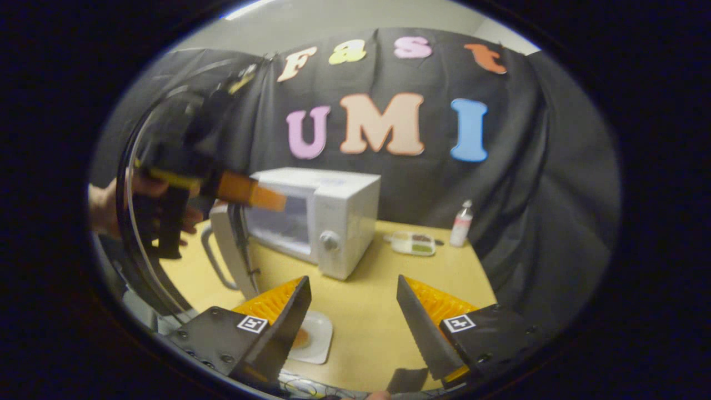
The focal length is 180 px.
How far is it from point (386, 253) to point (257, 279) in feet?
1.321

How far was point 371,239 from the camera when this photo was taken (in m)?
0.615

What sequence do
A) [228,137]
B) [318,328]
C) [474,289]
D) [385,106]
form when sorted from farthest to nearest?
[228,137]
[385,106]
[474,289]
[318,328]

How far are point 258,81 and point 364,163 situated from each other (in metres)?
0.898

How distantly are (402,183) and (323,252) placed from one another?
53.8 cm

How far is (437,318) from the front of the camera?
81 mm

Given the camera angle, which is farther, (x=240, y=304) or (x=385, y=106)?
(x=385, y=106)

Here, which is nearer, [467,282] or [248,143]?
[467,282]

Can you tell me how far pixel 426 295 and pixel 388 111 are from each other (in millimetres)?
801

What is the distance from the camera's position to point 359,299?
0.363m

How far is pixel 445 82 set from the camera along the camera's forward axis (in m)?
0.562

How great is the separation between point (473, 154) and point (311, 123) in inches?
30.85

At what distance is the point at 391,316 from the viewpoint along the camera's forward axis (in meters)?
0.310

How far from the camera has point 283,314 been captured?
83mm

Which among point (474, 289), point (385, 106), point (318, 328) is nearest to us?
point (318, 328)

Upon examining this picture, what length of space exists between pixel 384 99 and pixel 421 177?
0.439m

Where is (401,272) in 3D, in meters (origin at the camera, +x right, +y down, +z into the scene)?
(0.127, 0.221, 0.464)

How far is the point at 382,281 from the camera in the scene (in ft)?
1.396

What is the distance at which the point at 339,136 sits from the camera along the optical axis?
787 millimetres

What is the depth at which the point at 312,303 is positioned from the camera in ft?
1.120

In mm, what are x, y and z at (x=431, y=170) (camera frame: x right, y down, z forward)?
(330, -168, 724)

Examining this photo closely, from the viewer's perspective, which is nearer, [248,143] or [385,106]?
[385,106]

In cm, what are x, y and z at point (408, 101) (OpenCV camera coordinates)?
(23.0, -51.7, 65.0)
